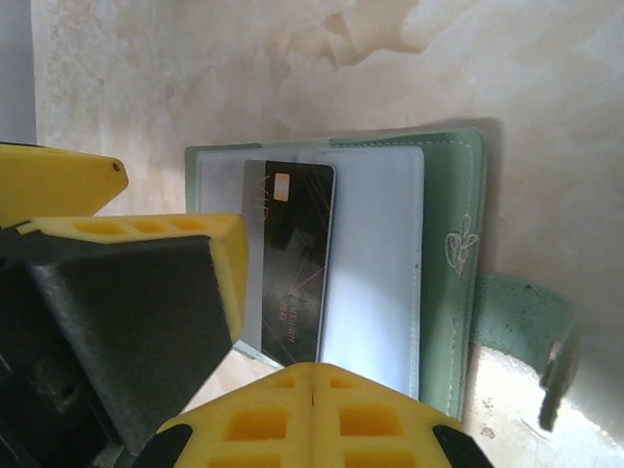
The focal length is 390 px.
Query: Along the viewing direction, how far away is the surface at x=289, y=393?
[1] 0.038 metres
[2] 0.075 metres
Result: 2
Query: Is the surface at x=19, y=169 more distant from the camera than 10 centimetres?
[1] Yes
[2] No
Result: 1
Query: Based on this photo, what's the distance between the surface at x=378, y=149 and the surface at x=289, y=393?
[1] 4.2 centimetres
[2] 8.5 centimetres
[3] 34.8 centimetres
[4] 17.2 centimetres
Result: 2
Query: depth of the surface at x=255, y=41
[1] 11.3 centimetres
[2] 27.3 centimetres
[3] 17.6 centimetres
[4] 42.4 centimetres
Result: 3
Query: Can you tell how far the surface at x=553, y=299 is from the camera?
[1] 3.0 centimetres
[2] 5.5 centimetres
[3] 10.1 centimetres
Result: 3
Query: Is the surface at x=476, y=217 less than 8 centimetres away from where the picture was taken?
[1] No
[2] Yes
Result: 1
